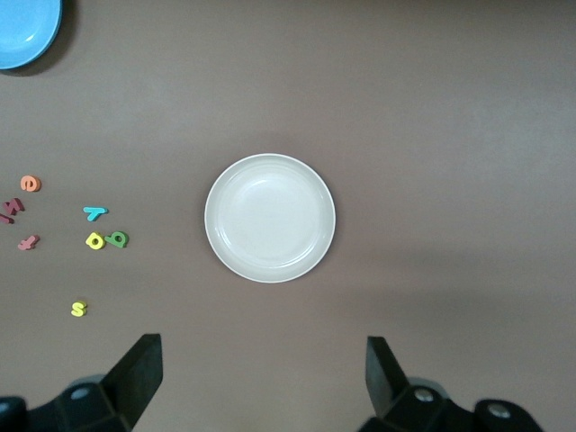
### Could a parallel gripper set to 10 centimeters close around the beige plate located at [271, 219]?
No

